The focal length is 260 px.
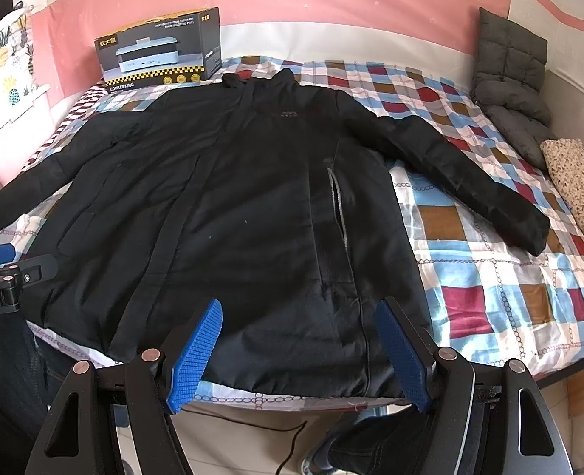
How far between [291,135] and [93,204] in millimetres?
339

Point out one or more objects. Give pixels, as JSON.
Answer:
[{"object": "grey cushion", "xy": [506, 72]}]

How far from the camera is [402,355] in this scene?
80mm

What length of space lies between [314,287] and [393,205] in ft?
0.537

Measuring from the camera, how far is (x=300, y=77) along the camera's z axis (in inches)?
27.53

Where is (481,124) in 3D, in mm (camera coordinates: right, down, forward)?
(620, -371, 634)

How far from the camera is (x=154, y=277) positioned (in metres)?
0.233

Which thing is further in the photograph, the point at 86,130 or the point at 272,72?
the point at 272,72

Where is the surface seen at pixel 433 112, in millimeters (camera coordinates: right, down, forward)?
(425, -375, 638)

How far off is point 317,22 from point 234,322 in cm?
96.0

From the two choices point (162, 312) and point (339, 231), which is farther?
point (339, 231)

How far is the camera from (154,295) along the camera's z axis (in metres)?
0.218

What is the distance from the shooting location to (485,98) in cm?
67.3

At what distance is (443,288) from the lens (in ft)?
0.879

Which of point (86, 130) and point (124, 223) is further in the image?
point (86, 130)

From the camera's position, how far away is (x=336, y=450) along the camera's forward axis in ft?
1.136

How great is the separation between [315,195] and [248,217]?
0.282 feet

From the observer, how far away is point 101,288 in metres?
0.213
